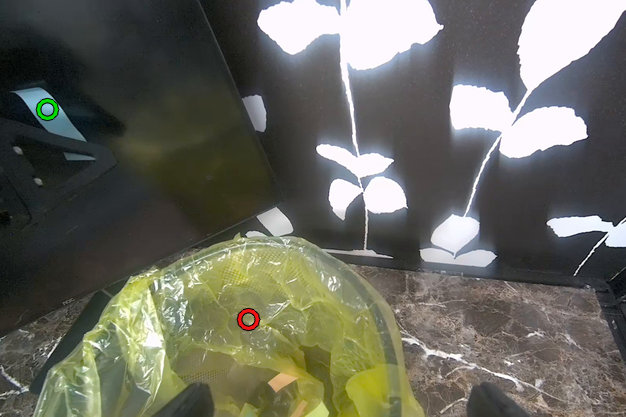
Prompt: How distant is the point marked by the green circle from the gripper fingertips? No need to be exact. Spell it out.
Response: thirty-two centimetres

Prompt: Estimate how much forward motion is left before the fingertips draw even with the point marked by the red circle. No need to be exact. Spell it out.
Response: eighteen centimetres

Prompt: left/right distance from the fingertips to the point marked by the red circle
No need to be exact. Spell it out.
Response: ten centimetres left

